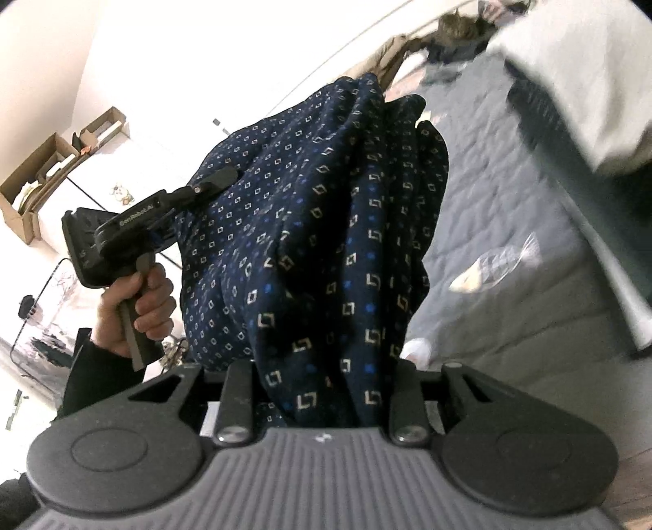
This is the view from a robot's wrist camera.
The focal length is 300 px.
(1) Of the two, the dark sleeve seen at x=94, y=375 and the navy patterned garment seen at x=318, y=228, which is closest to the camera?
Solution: the navy patterned garment
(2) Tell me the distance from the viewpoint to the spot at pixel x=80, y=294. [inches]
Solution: ~81.1 inches
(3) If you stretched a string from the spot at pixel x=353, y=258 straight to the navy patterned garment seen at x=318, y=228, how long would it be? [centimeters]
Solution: ~1.4 centimeters
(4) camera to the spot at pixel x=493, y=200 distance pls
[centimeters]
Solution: ~43.1 centimeters
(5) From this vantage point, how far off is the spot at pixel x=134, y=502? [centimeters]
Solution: ~3.0 centimeters
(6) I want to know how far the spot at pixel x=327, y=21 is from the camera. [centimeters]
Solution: ~131.3 centimeters
